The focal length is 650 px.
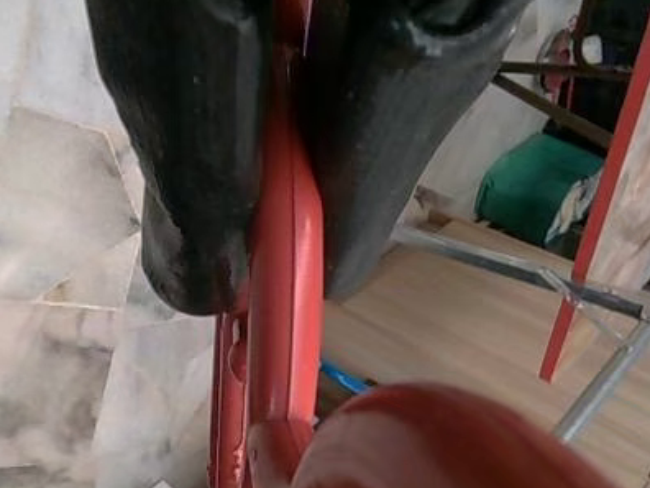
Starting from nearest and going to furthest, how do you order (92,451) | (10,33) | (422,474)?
(422,474) → (10,33) → (92,451)

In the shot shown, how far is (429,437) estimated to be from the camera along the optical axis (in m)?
0.061

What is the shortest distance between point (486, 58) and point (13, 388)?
3.932 feet

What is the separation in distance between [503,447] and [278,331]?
1.06 inches

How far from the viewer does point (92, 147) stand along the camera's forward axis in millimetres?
1032

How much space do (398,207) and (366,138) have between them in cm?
1.2

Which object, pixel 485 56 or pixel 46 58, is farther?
pixel 46 58

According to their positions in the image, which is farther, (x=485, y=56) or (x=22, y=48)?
(x=22, y=48)

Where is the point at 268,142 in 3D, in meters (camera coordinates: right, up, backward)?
(-0.006, 0.011, -0.071)

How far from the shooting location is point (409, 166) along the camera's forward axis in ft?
0.225

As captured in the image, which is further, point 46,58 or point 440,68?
point 46,58

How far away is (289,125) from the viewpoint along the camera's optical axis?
0.071 m

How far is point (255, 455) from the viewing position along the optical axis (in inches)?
2.84

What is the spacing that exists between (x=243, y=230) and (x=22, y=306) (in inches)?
42.83

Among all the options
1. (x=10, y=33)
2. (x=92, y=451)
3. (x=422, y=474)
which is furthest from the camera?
(x=92, y=451)

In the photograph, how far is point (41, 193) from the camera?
99.1 centimetres

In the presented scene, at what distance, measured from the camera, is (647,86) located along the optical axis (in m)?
0.756

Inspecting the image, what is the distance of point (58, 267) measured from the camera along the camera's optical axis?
1062mm

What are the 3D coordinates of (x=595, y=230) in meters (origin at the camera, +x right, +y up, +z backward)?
(0.334, 0.014, -0.859)

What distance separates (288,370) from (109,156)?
3.482ft

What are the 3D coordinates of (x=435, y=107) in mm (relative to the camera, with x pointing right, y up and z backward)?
(10, 13, -64)

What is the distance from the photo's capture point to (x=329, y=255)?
78 mm
